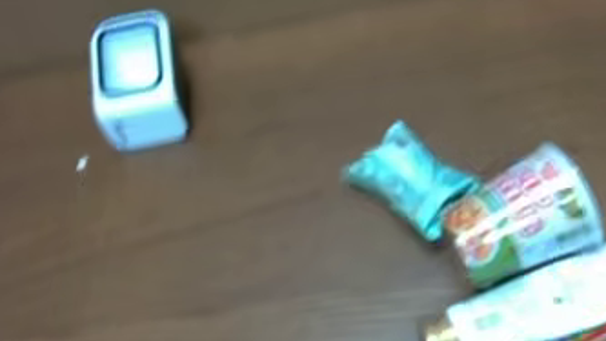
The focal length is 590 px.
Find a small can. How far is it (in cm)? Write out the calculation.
Position in the image: (525, 221)
Edges: (458, 251), (588, 186)
Span in pixels = √((588 − 458)² + (251 − 186)²) = 145 px
True span ≈ 11.2 cm
Distance = focal length × true span ÷ span in pixels = 590 × 11.2 ÷ 145 = 45.6 cm
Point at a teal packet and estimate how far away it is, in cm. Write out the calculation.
Position in the image: (399, 174)
Edges: (390, 206), (430, 151)
Span in pixels = √((430 − 390)² + (206 − 151)²) = 68 px
True span ≈ 6.5 cm
Distance = focal length × true span ÷ span in pixels = 590 × 6.5 ÷ 68 = 56.4 cm
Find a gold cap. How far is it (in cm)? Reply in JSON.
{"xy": [441, 340], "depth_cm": 46.2}
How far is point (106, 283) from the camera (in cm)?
57.7
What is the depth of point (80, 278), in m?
0.586
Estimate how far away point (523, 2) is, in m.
0.695
